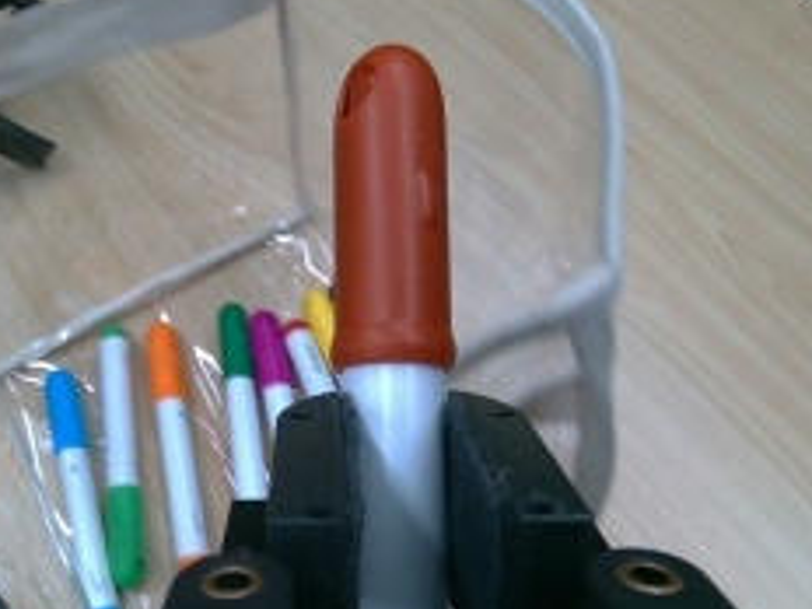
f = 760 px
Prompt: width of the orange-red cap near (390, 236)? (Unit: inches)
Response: 0.8

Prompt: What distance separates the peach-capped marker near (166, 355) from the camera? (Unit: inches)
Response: 15.1

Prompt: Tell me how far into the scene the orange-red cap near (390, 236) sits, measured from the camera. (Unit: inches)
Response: 4.9

